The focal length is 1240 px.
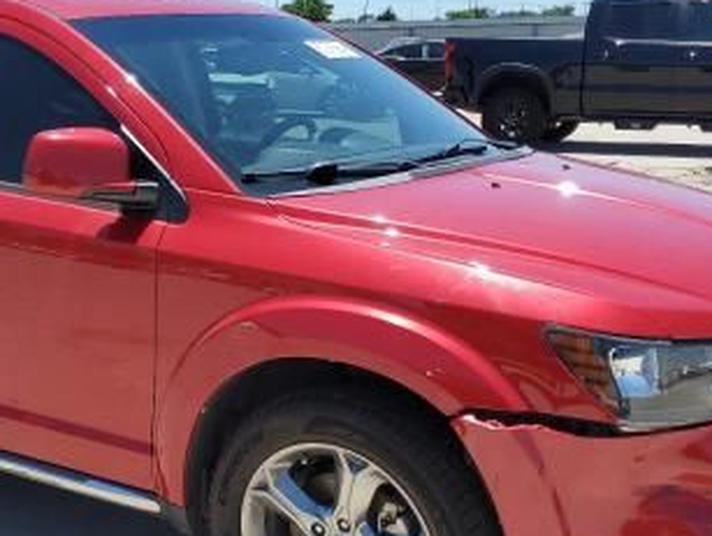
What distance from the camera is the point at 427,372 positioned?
2.83 metres

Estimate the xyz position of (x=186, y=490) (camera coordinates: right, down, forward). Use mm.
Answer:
(-461, 608, 3327)

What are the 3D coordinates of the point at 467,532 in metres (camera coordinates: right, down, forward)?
(0.26, 0.61, 2.87)

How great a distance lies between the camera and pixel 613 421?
2721 millimetres

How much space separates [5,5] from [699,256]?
2.19 meters

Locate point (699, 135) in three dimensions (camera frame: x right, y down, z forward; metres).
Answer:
(5.49, -2.11, 20.80)

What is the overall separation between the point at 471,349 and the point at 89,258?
3.83ft

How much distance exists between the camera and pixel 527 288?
2.82 metres

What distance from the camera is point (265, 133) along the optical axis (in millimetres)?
3689

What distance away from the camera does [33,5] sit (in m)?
3.80

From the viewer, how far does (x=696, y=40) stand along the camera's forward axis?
1617 cm

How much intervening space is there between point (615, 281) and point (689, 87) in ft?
45.9

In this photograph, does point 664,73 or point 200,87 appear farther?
point 664,73

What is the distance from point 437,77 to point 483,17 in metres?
30.8

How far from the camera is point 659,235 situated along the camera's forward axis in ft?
10.6

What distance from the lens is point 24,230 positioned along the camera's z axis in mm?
3509

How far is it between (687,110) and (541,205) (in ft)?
44.4

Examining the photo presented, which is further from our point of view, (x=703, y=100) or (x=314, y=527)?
(x=703, y=100)

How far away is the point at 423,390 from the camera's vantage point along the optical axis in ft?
9.34

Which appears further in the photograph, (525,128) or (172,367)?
(525,128)

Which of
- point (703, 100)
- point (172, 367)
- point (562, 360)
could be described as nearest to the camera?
point (562, 360)

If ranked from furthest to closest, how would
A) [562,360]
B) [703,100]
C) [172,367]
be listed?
[703,100] → [172,367] → [562,360]

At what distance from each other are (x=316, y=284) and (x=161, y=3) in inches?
62.3
